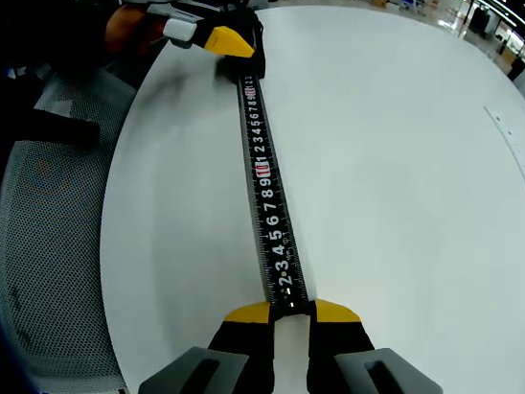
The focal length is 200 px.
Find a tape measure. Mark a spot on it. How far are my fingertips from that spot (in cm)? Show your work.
Where the fingertips would meet: at (298, 294), depth ≈ 12.5 cm
Tape measure: at (281, 266), depth ≈ 11.4 cm
Forward = object depth - fingertip depth = 11.4 - 12.5 = -1.1 cm
Right of the fingertips ≈ -1.1 cm
Down from the fingertips ≈ -2.4 cm
Total distance = √(forward² + right² + down²) = √((-1.1)² + (-1.1)² + (-2.4)²) = 2.9 cm
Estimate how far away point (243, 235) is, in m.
0.144
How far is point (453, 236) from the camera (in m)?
0.136
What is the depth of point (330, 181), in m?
0.156
